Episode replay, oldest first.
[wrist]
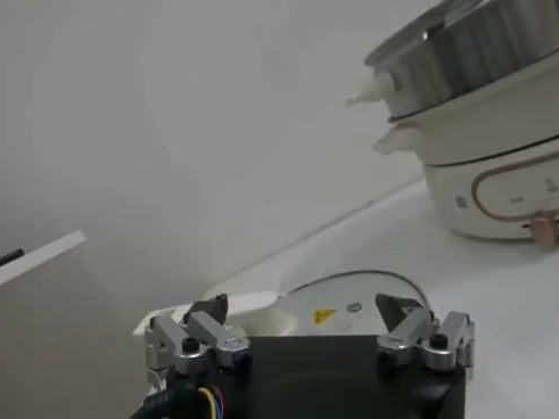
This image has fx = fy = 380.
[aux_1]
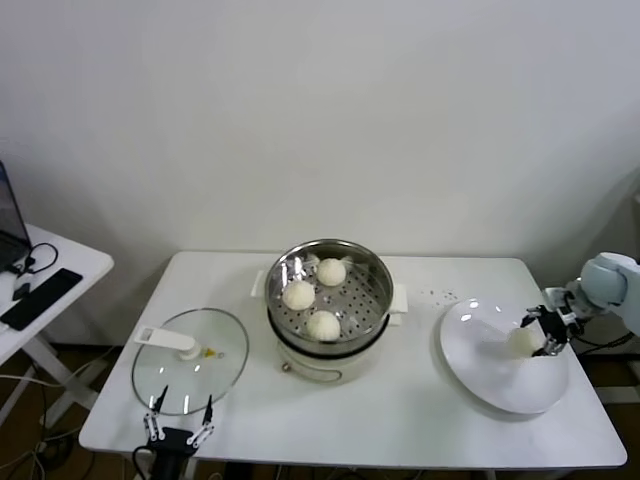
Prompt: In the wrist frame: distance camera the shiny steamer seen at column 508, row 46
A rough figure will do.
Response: ~255 mm

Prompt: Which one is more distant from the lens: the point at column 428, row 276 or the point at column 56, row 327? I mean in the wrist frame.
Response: the point at column 56, row 327

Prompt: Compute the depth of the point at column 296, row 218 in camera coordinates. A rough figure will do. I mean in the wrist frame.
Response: ~729 mm

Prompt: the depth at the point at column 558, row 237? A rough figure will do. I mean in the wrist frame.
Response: ~301 mm

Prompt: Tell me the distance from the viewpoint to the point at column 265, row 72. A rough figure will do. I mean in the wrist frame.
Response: ~680 mm

